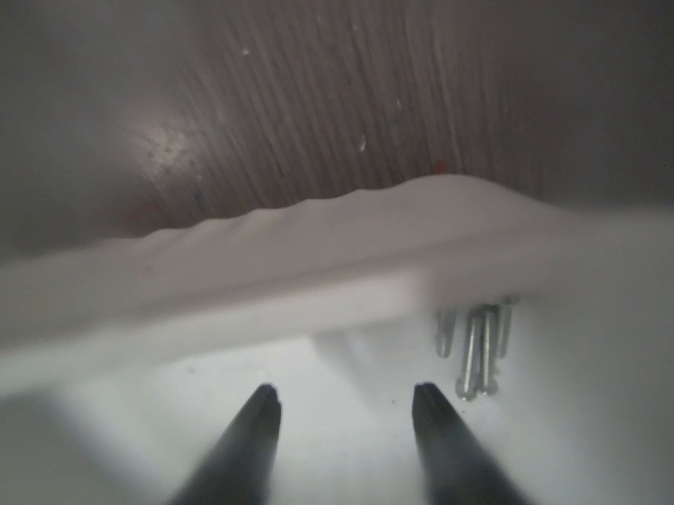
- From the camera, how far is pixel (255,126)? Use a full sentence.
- The z-distance from the camera to pixel (255,126) is 8.3 cm.
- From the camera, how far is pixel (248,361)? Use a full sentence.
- The z-distance from the camera to pixel (248,361) is 11.9 cm.
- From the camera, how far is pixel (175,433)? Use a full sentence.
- The z-distance from the camera to pixel (175,433) is 13.7 cm.
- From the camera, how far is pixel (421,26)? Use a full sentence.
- The z-distance from the camera to pixel (421,26) is 7.3 cm.
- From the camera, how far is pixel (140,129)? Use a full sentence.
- The z-distance from the camera to pixel (140,129) is 8.2 cm.
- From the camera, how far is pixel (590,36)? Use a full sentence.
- The z-distance from the camera to pixel (590,36) is 7.5 cm.
